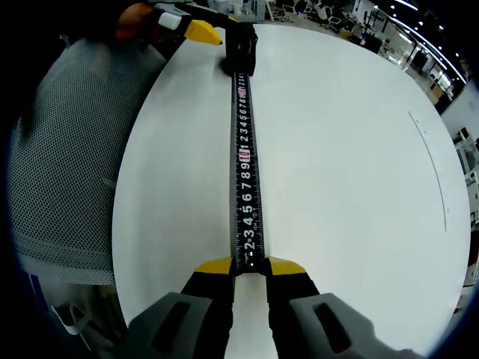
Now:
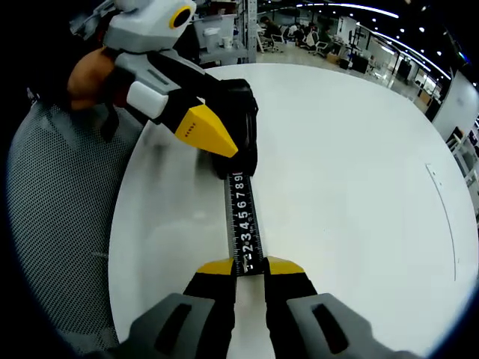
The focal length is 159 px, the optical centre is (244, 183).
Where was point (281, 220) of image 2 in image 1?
[271, 96]
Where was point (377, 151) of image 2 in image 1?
[355, 84]
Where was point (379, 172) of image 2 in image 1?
[354, 93]
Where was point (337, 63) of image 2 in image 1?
[349, 39]
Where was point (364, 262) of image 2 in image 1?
[339, 134]
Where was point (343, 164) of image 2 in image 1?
[321, 81]
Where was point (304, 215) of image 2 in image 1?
[287, 96]
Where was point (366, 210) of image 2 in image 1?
[339, 106]
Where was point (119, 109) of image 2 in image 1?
[150, 47]
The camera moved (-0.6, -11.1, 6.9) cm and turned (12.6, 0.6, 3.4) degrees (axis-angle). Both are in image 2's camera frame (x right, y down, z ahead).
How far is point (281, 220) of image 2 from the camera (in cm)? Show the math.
Match in image 1: (271, 96)
Lens distortion: too large to triangulate
Depth: about 14.4 cm
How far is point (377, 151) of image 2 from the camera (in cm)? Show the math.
Match in image 1: (355, 84)
Lens distortion: too large to triangulate
Depth: about 19.2 cm
